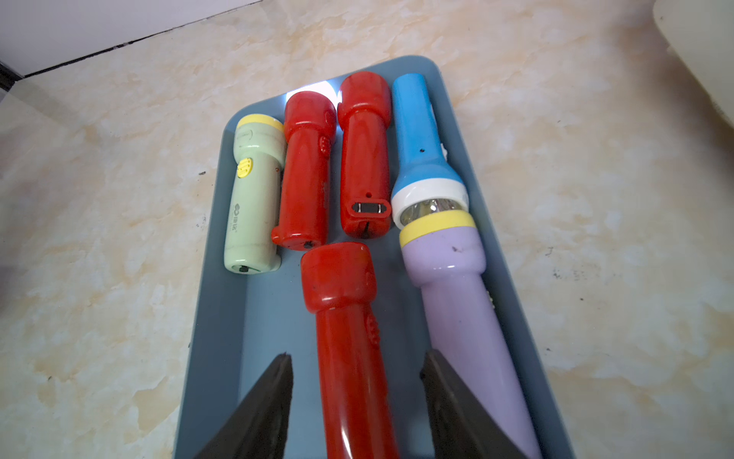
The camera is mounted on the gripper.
Q1. Along the viewing direction, how far away is the blue tray located at (x=222, y=318)? Use mm. Format: JSON
A1. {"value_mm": 181}

Q2. Along the viewing direction, how far away is the red flashlight located at (x=337, y=278)? Use mm. Format: JSON
A2. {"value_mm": 149}

Q3. Which way is the red flashlight located at (x=337, y=278) from the fingertips, left or right, and how far? Use mm. Format: JSON Count left as positive.
A3. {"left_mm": 13}

Q4. So is the blue tray located at (x=222, y=318) left of the fingers, or right of them? Format: JSON
A4. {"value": "left"}

